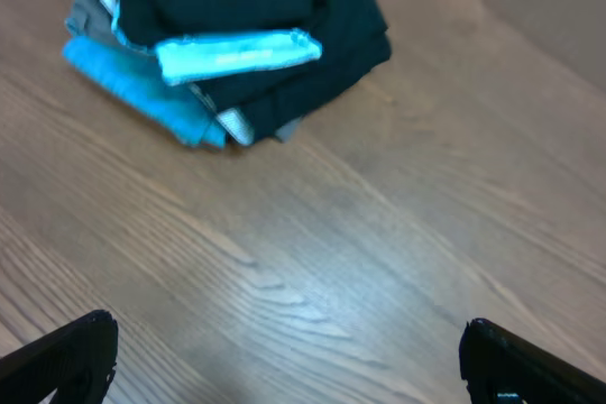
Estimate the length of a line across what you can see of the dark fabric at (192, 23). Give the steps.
True span ≈ 18.3 cm
Opposite edges: (119, 23), (310, 23)
Span in the image = 310 − 119 = 191 px
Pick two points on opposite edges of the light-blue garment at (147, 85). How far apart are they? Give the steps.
True span ≈ 19.3 cm
Opposite edges: (78, 37), (225, 140)
Span in the image = √((225 − 78)² + (140 − 37)²) = 179 px
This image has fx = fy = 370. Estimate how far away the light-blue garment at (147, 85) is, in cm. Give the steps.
Depth = focal length × true span / span in the image = 370 × 19.3 / 179 = 39.9 cm
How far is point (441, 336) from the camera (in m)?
0.412
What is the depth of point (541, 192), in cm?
48.9
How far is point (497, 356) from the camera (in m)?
0.080
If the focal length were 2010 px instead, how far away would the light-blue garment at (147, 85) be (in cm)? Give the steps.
Depth = focal length × true span / span in the image = 2010 × 19.3 / 179 = 216.7 cm
